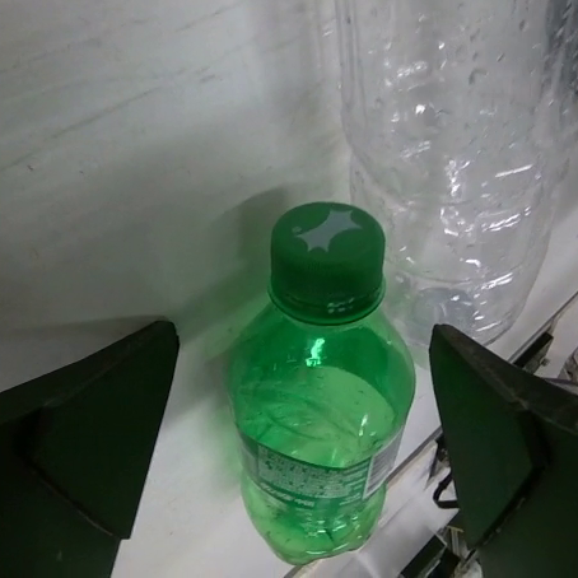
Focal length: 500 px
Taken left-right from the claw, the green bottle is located 7 mm right.
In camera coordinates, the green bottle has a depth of 141 mm.
